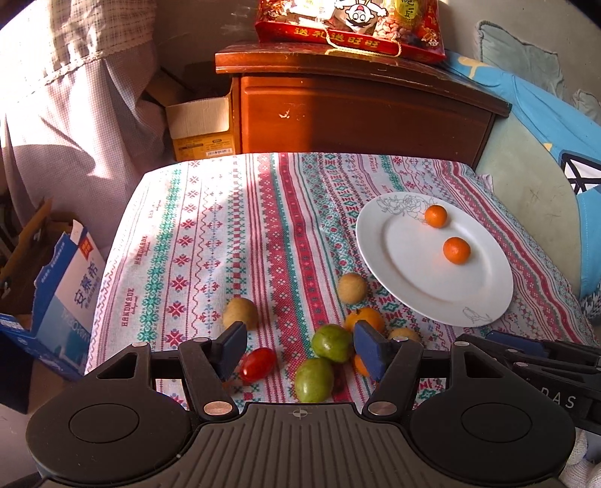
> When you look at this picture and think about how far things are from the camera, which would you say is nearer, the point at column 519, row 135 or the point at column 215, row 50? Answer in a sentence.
Of the point at column 519, row 135 and the point at column 215, row 50, the camera is closer to the point at column 519, row 135.
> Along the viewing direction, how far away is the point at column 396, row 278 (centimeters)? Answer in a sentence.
The camera's distance to the point at column 396, row 278 comes out to 26.1cm.
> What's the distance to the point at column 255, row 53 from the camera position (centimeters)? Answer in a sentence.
From where the picture was taken, the point at column 255, row 53 is about 28.3cm away.
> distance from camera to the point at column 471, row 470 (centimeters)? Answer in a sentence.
The scene depth at the point at column 471, row 470 is 3.5cm.
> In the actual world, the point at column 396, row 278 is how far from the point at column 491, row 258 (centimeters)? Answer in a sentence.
The estimated distance from the point at column 491, row 258 to the point at column 396, row 278 is 15.3cm.
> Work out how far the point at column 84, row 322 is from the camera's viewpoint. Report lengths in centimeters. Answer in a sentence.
The point at column 84, row 322 appears at a camera distance of 39.7cm.
